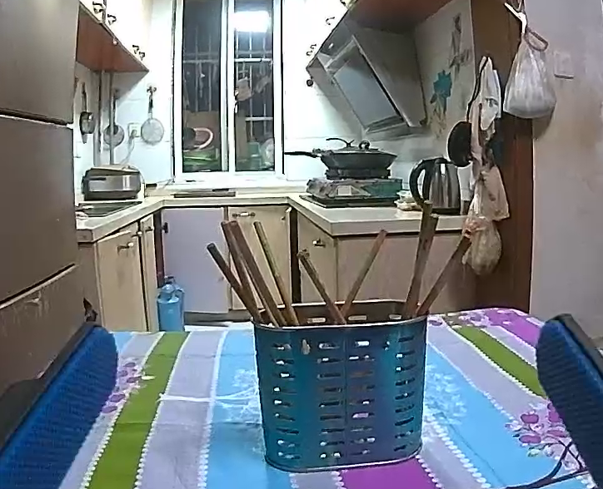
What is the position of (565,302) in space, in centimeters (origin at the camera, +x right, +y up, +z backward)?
(86.4, -21.1, -153.0)

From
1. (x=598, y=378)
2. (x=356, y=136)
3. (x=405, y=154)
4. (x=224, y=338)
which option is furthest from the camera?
(x=356, y=136)

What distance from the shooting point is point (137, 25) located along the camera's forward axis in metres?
2.79

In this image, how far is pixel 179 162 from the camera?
3523 millimetres

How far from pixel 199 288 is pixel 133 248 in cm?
101.1

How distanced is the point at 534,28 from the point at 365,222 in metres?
0.85

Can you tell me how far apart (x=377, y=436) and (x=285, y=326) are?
0.429ft

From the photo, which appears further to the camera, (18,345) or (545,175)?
(545,175)

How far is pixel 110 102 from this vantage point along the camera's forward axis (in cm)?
327.1

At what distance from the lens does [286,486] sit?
16.04 inches

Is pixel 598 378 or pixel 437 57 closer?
pixel 598 378

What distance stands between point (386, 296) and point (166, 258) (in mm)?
1728

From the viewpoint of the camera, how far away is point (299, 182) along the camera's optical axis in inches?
136.25

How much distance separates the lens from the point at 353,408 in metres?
0.42

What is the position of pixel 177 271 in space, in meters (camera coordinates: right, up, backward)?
(-0.759, -0.175, -3.091)

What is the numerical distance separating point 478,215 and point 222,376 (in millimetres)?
1150

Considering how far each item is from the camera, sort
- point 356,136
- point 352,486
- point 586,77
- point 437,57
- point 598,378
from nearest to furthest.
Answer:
point 598,378, point 352,486, point 586,77, point 437,57, point 356,136

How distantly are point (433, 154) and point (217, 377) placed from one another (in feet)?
5.94

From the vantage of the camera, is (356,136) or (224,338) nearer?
(224,338)

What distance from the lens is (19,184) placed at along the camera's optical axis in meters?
0.90

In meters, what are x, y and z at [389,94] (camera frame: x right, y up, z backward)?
(0.394, 0.672, -2.208)

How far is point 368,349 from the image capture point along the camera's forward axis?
0.42 metres

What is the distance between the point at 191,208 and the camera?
3082mm
